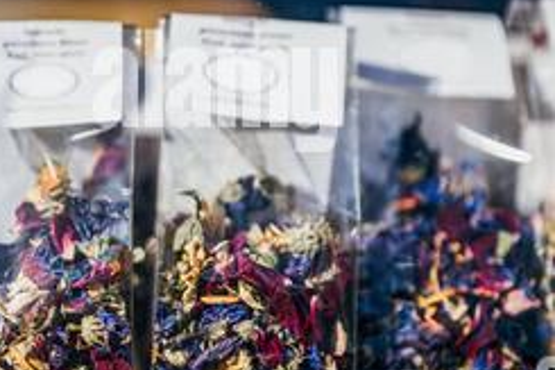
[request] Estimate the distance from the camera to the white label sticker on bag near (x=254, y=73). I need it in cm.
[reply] About 73.5cm.
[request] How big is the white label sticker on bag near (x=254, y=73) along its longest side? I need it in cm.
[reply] About 7.4cm.
